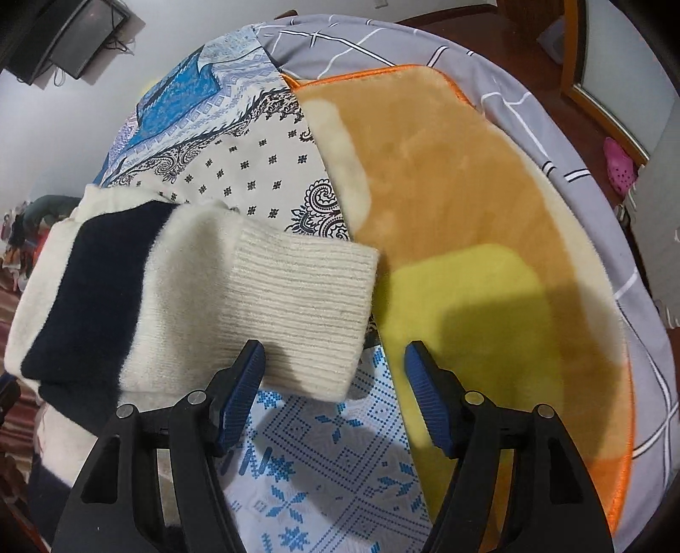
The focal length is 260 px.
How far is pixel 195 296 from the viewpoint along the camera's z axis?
11.0cm

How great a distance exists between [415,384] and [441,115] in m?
0.151

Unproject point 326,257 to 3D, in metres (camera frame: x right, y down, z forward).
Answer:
(-0.003, -0.011, 0.117)

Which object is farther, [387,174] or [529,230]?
[387,174]

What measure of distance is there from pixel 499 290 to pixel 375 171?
0.089 meters

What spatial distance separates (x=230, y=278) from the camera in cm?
11.9

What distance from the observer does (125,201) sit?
0.163 meters

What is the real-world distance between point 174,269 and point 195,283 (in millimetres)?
12

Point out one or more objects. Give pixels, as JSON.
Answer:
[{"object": "grey checked sheet", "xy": [531, 106]}]

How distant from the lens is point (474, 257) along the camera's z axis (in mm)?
100

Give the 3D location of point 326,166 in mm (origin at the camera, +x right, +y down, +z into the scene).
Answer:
(-3, -69, 145)

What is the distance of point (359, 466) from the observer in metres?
0.095

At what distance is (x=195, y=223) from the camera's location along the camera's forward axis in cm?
11.8

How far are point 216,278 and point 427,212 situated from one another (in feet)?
0.345

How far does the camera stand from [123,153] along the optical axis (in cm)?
24.8

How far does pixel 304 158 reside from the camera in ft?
0.492

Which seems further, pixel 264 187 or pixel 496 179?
pixel 264 187

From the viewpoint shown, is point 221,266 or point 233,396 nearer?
point 233,396
